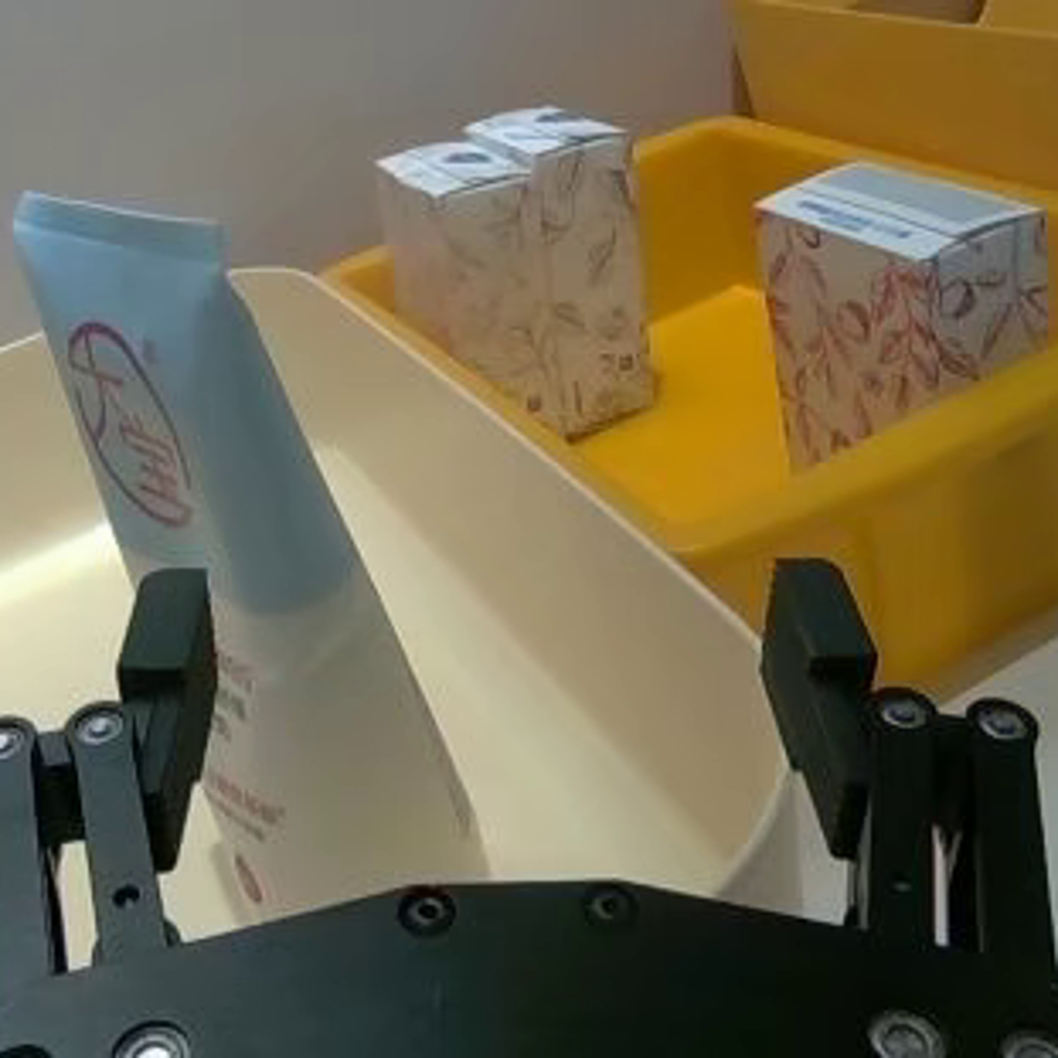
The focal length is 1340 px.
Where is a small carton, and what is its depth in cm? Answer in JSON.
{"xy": [906, 284], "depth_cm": 29.5}
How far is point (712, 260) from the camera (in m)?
0.53
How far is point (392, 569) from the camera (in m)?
0.42
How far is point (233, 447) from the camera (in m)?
0.20
